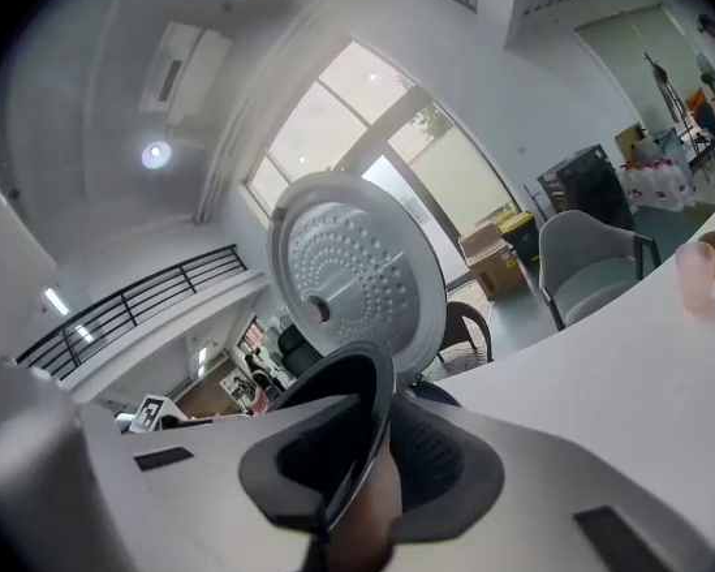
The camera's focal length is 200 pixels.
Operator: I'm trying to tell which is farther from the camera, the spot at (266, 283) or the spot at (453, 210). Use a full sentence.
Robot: Given the spot at (266, 283) and the spot at (453, 210), the farther one from the lens is the spot at (266, 283).
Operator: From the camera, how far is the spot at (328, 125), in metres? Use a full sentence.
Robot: The scene depth at the spot at (328, 125) is 3.47 m.
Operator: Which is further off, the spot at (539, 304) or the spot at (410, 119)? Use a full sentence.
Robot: Between the spot at (539, 304) and the spot at (410, 119), the object deeper in the scene is the spot at (410, 119).
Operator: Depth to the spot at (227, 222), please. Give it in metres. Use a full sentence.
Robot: The spot at (227, 222) lies at roughly 5.40 m from the camera.
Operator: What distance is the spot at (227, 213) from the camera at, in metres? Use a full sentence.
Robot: Measured from the camera, the spot at (227, 213) is 5.27 m away.
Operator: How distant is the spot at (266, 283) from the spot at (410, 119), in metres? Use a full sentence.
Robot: The actual distance between the spot at (410, 119) and the spot at (266, 283) is close to 5.20 m.
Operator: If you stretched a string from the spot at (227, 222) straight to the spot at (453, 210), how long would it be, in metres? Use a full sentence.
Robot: Measured in 3D, the distance from the spot at (227, 222) to the spot at (453, 210) is 6.10 m.
